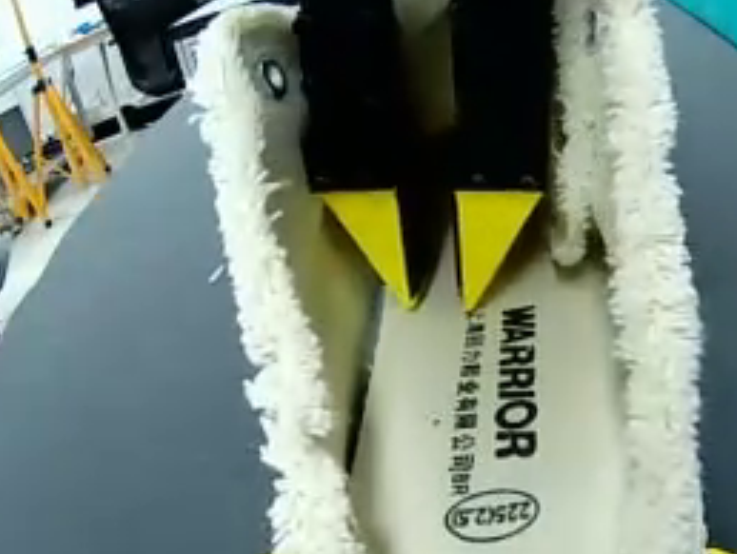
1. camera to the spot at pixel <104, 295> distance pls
approx. 25.9 cm
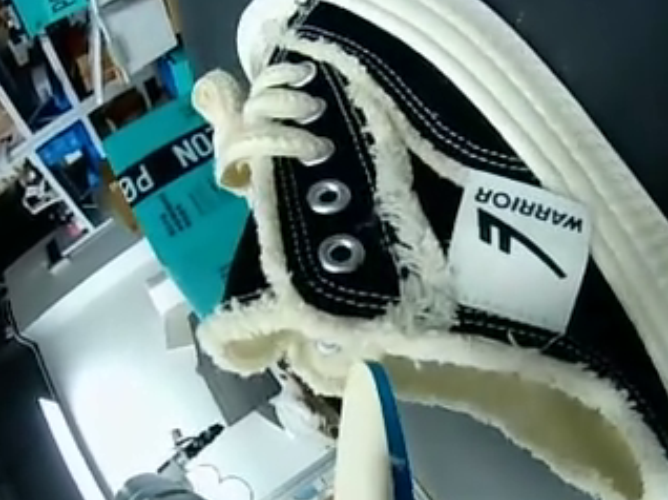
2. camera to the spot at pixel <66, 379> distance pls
approx. 306.8 cm
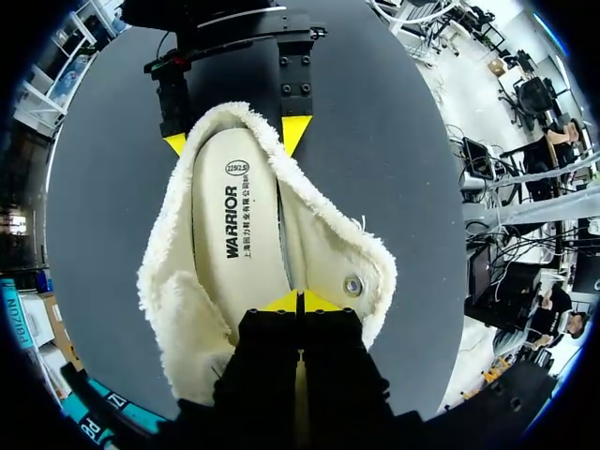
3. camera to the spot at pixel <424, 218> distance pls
approx. 16.9 cm
